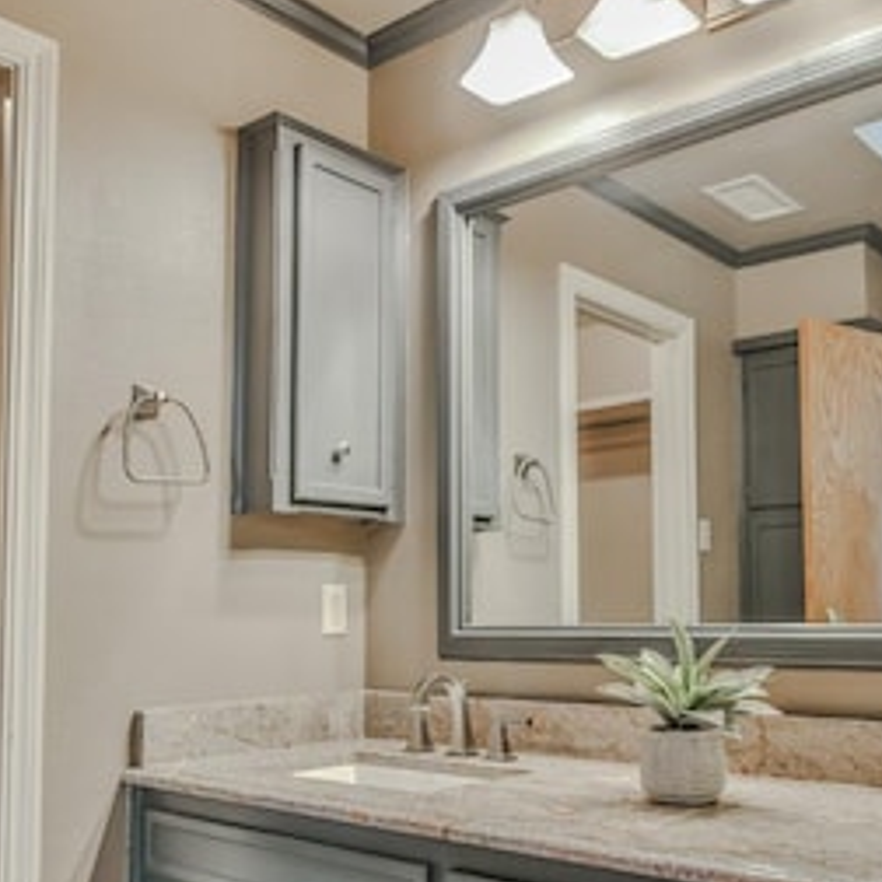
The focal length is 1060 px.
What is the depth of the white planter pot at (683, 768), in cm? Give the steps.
Edges: (639, 768), (727, 768)
Physical size: about 12.9 cm
Apparent size = 727 - 639 = 88 px
Distance from the camera = focal length * physical size / apparent size = 1060 * 12.9 / 88 = 155.4 cm
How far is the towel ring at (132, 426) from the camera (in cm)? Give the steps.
Edges: (98, 439), (207, 439)
Physical size: about 21.3 cm
Apparent size = 207 - 98 = 109 px
Distance from the camera = focal length * physical size / apparent size = 1060 * 21.3 / 109 = 207.1 cm
